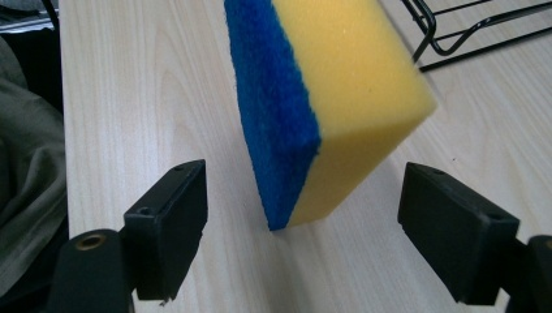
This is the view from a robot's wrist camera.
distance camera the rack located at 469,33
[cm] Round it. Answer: 14
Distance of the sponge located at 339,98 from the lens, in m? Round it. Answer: 0.06
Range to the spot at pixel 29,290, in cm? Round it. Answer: 23
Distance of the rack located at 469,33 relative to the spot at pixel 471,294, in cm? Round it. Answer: 13
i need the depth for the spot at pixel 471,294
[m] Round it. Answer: 0.07
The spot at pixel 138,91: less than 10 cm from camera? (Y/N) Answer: N
